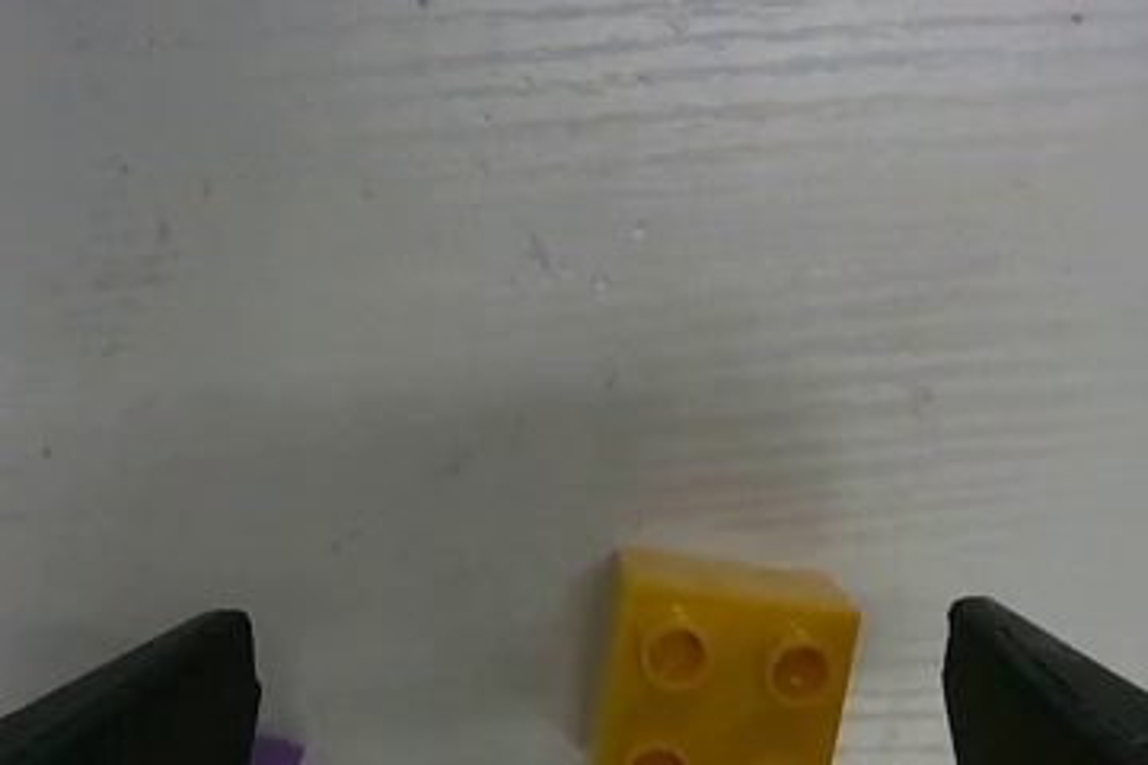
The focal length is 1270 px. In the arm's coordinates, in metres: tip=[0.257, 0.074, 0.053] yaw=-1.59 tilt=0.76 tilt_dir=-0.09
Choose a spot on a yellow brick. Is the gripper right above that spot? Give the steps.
Yellow brick: at (725, 690)
Spot straight below the gripper: (595, 596)
Error right in the image ≈ 0.016 m
Error up in the image ≈ -0.012 m
Image right, in the arm's axes = (cos(yaw), sin(yaw)) = (cos(-1.59), sin(-1.59)) = (-0.019, -1.000)
Image up, in the arm's axes = (-sin(yaw), cos(yaw)) = (1.000, -0.019)
Move = error right × image right + error up × image up = 0.016 × (-0.019, -1.000) + (-0.012) × (1.000, -0.019) = (-0.012, -0.016) m
Target = tip + move = (0.257, 0.074) + (-0.012, -0.016) = (0.245, 0.058) m
Distance to move = √((-0.012)² + (-0.016)²) = 0.02000 m
Lined up (within 0.02 m)? 0.02000 ≥ 0.02, so no
